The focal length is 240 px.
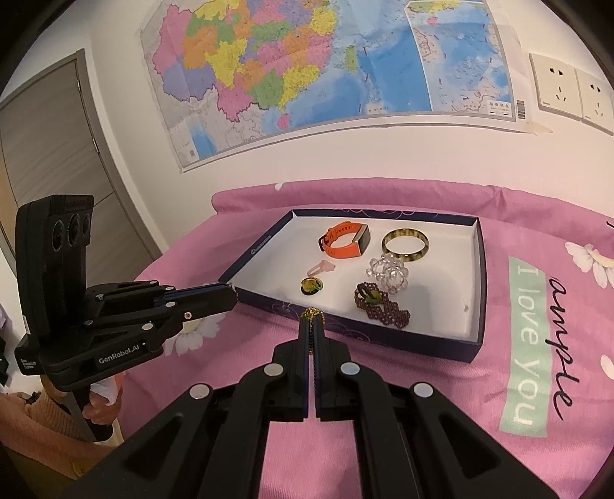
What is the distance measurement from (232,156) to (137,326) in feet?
1.792

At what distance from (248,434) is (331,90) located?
43.4cm

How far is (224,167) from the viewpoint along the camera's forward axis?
584 mm

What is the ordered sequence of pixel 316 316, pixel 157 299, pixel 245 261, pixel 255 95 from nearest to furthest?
pixel 316 316 < pixel 157 299 < pixel 245 261 < pixel 255 95

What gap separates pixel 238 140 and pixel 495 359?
0.616 meters

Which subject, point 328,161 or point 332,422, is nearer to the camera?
point 332,422

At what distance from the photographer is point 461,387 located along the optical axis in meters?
0.137

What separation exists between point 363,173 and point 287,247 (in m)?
0.196

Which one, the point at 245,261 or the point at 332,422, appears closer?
the point at 332,422

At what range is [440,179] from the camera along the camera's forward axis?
320 mm

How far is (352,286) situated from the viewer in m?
0.260

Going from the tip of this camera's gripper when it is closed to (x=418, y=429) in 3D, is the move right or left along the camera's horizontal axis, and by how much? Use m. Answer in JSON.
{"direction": "right", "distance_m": 0.032}

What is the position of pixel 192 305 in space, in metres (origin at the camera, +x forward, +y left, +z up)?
(0.143, 0.078, -0.026)

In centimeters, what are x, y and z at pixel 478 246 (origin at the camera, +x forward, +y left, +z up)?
(22.3, -19.9, 2.3)

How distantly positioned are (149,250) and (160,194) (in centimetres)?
50.9

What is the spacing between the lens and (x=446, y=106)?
23.8 centimetres

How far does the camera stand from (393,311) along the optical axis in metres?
0.216

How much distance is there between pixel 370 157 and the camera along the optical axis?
0.367m

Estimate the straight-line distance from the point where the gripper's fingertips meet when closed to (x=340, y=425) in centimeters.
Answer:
9.0

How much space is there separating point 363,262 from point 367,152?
8.28 inches

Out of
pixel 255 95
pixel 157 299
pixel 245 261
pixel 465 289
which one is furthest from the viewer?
pixel 255 95

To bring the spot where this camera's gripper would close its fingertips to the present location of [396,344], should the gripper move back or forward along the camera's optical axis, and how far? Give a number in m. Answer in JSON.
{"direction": "forward", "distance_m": 0.051}

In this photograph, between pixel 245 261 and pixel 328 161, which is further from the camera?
pixel 328 161

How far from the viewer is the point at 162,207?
3.362ft

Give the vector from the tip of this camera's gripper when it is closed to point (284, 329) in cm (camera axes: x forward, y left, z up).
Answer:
(11.1, 2.6, -3.0)

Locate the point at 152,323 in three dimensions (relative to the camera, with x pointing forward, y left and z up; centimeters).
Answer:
(11.0, 8.8, -3.2)

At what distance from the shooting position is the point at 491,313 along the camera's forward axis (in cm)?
17.5
